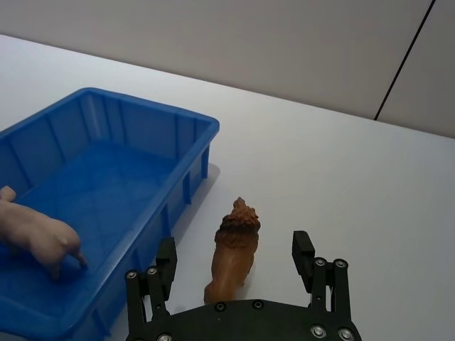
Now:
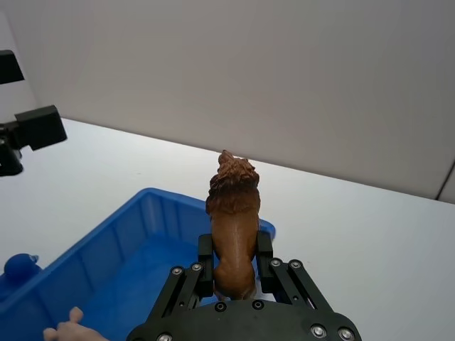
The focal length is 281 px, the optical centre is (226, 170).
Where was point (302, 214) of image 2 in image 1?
[250, 127]
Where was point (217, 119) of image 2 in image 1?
[168, 35]
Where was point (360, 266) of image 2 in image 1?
[300, 168]
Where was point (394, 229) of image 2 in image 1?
[334, 140]
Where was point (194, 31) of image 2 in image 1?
out of view
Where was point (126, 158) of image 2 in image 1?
[66, 74]
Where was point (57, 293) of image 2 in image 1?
out of view
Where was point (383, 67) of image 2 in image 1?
out of view
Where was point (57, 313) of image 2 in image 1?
out of view
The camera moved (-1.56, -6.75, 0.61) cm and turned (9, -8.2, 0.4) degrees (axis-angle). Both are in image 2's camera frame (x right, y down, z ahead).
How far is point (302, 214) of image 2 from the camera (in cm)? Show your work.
In image 1: (250, 127)
Lens distortion: small
Corrected for the turn = (250, 127) rotated by (-9, 8.2, -0.4) degrees = (291, 171)
Parallax in y = 171 − 214 = -43 px
Pixels from centre = 171 − 170 = 1 px
Depth = (focal length × move down − pixels from centre × move ahead) ÷ parallax = (281 × (-6.75) − 1 × 0.61) ÷ (-43) = (-1896.75 − 0.61) ÷ (-43) = -1897.36 ÷ (-43) = 44.1 cm
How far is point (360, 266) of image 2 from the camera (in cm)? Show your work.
In image 1: (300, 168)
Lens distortion: small
Corrected for the turn = (300, 168) rotated by (-9, 8.2, -0.4) degrees = (346, 213)
Parallax in y = 213 − 266 = -53 px
Pixels from centre = 213 − 170 = 43 px
Depth = (focal length × move down − pixels from centre × move ahead) ÷ parallax = (281 × (-6.75) − 43 × 0.61) ÷ (-53) = (-1896.75 − 26.23) ÷ (-53) = -1922.98 ÷ (-53) = 36.3 cm
